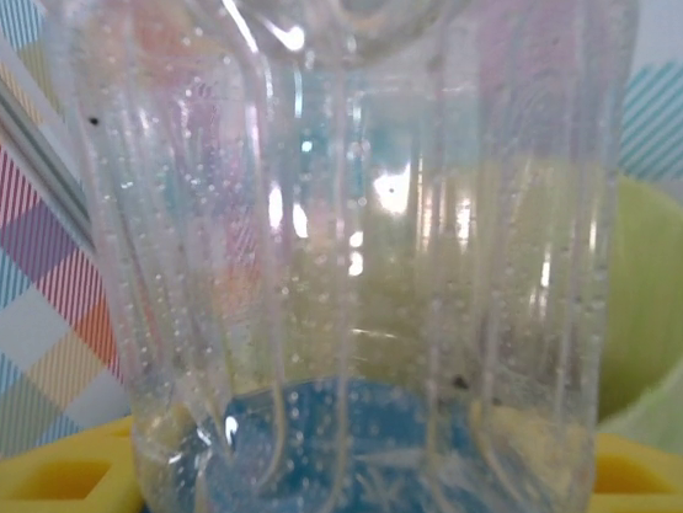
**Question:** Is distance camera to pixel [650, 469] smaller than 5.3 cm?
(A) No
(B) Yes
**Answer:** A

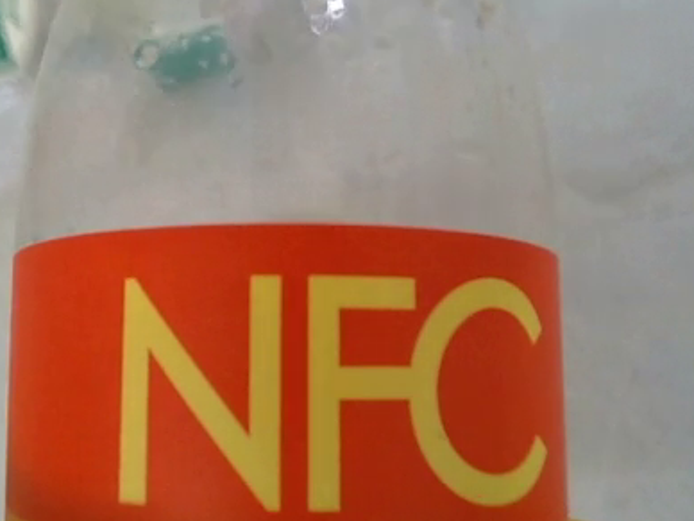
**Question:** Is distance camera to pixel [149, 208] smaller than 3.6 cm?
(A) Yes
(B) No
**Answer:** B

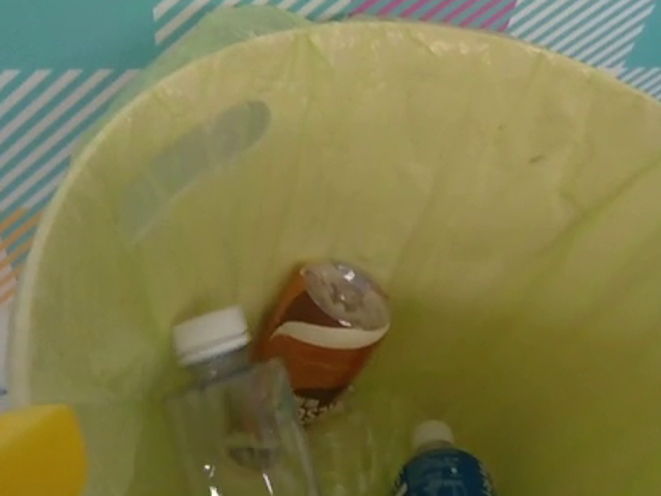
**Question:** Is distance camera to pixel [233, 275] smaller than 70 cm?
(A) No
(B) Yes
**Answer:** B

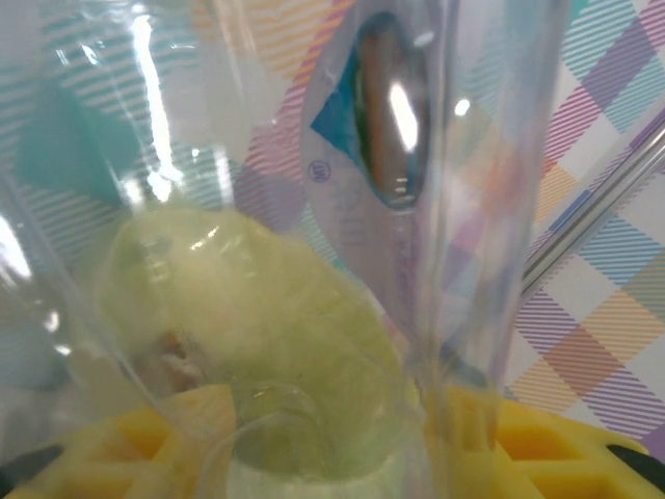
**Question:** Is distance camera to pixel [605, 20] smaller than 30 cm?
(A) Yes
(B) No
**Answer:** B

